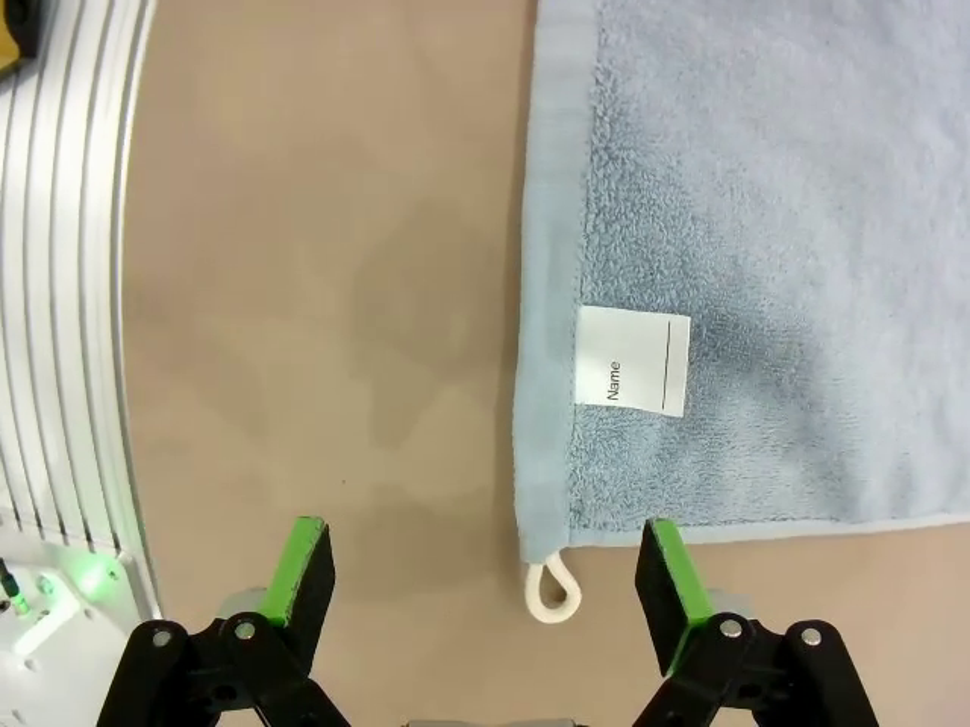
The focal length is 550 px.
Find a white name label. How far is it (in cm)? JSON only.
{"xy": [635, 362], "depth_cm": 16.5}
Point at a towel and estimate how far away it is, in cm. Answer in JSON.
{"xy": [758, 227], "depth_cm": 15.5}
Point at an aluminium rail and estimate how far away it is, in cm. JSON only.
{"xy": [68, 273], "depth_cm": 28.4}
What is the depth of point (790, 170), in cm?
15.0
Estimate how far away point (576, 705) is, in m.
0.202
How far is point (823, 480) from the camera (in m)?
0.178
